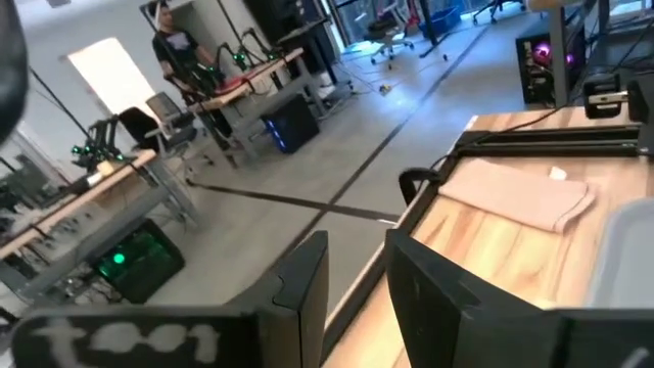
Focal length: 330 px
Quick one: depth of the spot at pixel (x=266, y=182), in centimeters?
Roughly 334.9 centimeters from the viewpoint.
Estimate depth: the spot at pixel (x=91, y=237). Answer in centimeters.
Roughly 245.5 centimeters.
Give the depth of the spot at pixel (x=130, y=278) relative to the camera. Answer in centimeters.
About 243.9 centimeters from the camera.
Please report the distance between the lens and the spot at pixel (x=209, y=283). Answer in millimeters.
It's roughly 2352 millimeters from the lens.
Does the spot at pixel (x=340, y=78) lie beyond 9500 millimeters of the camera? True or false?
false
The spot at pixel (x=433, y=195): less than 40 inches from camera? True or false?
true
